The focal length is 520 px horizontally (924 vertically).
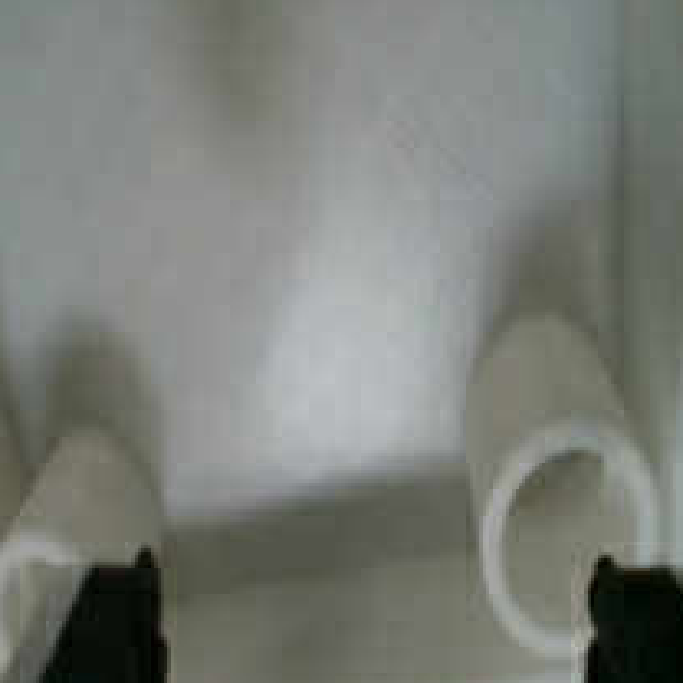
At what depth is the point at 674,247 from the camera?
106mm

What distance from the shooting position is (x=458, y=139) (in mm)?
112

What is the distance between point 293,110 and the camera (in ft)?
0.367

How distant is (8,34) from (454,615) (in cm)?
12.7

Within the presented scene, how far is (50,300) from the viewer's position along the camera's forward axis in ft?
0.415

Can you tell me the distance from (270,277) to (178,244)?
2.2 cm

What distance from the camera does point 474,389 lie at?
12.4cm

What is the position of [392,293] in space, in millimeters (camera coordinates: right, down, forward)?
(12, -6, 120)

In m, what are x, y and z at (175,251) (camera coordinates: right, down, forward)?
(-0.039, -0.012, 0.121)

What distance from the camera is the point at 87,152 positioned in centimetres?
11.7

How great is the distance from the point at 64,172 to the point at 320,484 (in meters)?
0.073

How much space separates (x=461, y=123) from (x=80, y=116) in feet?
0.275

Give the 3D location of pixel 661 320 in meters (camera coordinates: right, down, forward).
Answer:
(0.068, -0.003, 0.111)

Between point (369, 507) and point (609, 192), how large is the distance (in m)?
0.069

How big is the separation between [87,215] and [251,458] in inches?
1.99

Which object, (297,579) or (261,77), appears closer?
(261,77)

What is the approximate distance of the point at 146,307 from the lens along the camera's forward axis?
125mm

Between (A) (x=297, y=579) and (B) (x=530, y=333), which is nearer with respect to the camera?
(B) (x=530, y=333)

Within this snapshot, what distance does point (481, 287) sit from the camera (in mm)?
120

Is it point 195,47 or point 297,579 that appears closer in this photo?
point 195,47

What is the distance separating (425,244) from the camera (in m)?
0.118
